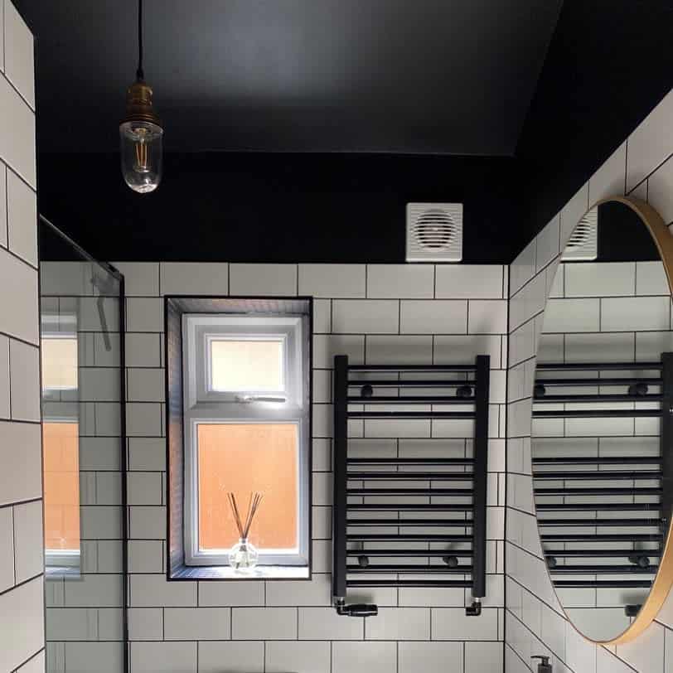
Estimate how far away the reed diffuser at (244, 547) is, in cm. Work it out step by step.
Edges: (252, 493), (251, 573)
True size ≈ 28.0 cm
Apparent size = √((252 − 251)² + (573 − 493)²) = 80 px
Focal length ≈ 710 px
Distance = focal length × true size / apparent size = 710 × 28.0 / 80 = 248.5 cm
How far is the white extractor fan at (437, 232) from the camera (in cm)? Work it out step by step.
Edges: (434, 202), (434, 262)
True size ≈ 19.4 cm
Apparent size = 262 − 202 = 60 px
Distance = focal length × true size / apparent size = 710 × 19.4 / 60 = 229.6 cm
